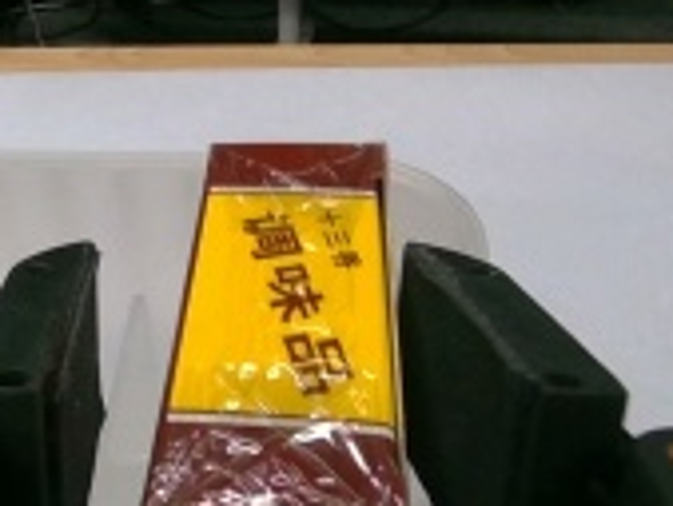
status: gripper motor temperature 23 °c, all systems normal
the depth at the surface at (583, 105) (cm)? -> 35.9 centimeters
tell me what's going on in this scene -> a dark red and yellow box with chinese characters on it, wrapped in shiny clear plastic, sits between two dark gripper fingers. there's a pale, rounded translucent thing beneath or behind it on a white surface. a wood-coloured edge and a dark area run along the top of the view.
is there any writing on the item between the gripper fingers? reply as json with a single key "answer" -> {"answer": "yes"}
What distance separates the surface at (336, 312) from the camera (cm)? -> 8.3 centimeters
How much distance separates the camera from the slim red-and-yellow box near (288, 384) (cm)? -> 7.6 centimeters
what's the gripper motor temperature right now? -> 23 °c
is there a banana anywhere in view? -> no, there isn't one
